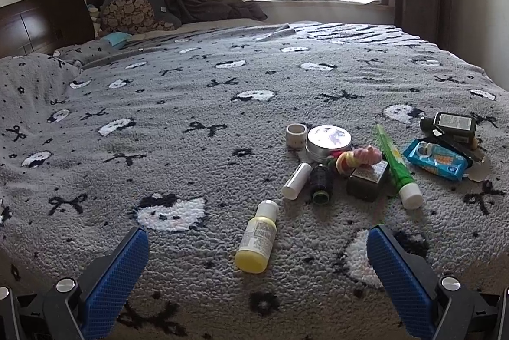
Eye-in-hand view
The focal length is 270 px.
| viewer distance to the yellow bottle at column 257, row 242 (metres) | 0.241 |
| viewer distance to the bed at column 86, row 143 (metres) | 0.475 |
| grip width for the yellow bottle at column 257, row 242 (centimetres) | 3.1 |
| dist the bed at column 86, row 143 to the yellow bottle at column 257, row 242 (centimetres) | 44.4 |
